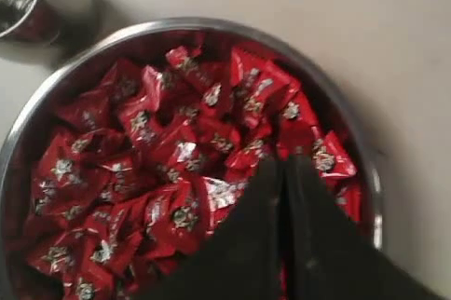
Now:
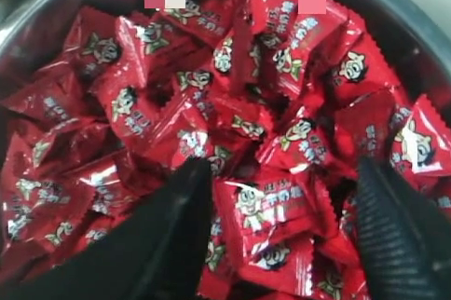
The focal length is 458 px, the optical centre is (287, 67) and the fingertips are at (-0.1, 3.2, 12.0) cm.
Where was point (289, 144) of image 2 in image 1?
[249, 151]
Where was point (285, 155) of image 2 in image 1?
[246, 157]
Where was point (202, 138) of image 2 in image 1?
[191, 147]
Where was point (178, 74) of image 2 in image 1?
[177, 106]
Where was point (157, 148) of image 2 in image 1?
[160, 151]
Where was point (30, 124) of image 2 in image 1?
[67, 131]
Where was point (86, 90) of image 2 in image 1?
[111, 112]
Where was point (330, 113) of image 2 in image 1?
[275, 137]
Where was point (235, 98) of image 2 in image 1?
[217, 121]
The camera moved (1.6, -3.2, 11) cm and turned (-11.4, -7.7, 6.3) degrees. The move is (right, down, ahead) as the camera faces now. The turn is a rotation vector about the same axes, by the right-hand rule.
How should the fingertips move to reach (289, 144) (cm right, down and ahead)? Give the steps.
In image 1: (249, 151)
Lens distortion: small
Corrected for the turn = (249, 151) rotated by (11.4, 7.7, -6.3) degrees = (315, 59)
Shift in y = 59 − 144 = -85 px
Pixels from centre = 59 − 67 = -8 px
Depth = (focal length × move down − pixels from centre × move ahead) ÷ shift = (458 × (-3.2) − (-8) × 11) ÷ (-85) = (-1465.6 − (-88)) ÷ (-85) = -1377.6 ÷ (-85) = 16.2 cm
Right of the camera = (x − centre x) × depth ÷ focal length = (289 − 287) × 16.2 ÷ 458 = 0.1 cm
Down from the camera = (y − centre y) × depth ÷ focal length = (144 − 67) × 16.2 ÷ 458 = 2.7 cm
Offset = (right, down, depth) − fingertips = (0.1, 2.7, 16.2) − (-0.1, 3.2, 12.0) = (0.2, -0.5, 4.2) cm
Between the fingers? no
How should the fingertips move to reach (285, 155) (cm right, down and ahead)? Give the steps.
In image 1: (246, 157)
Lens distortion: small
Corrected for the turn = (246, 157) rotated by (11.4, 7.7, -6.3) degrees = (313, 65)
Shift in y = 65 − 155 = -90 px
Pixels from centre = 65 − 67 = -2 px
Depth = (focal length × move down − pixels from centre × move ahead) ÷ shift = (458 × (-3.2) − (-2) × 11) ÷ (-90) = (-1465.6 − (-22)) ÷ (-90) = -1443.6 ÷ (-90) = 16.0 cm
Right of the camera = (x − centre x) × depth ÷ focal length = (285 − 287) × 16.0 ÷ 458 = -0.1 cm
Down from the camera = (y − centre y) × depth ÷ focal length = (155 − 67) × 16.0 ÷ 458 = 3.1 cm
Offset = (right, down, depth) − fingertips = (-0.1, 3.1, 16.0) − (-0.1, 3.2, 12.0) = (0.0, -0.1, 4.0) cm
Between the fingers? no
